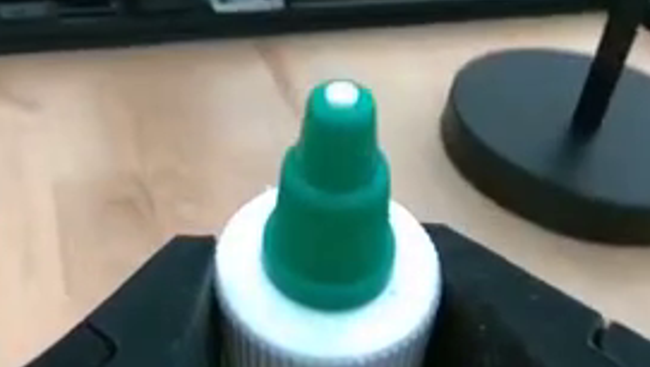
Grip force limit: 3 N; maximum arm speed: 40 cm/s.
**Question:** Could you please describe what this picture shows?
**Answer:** A bottle with a ridged white collar and a pointed green tip sits between two black gripper fingers above a light wooden surface, with a dark stand and a black object in the background.

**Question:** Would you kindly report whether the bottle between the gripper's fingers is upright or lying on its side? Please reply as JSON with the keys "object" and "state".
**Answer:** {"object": "bottle", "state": "upright"}

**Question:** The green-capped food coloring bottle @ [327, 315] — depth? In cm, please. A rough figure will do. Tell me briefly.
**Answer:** Approximately 9 cm.

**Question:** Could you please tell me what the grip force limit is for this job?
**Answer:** It is 3 N.

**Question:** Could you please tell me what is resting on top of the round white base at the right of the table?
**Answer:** The round base on the right is actually black, and a dark upright post rises from it.

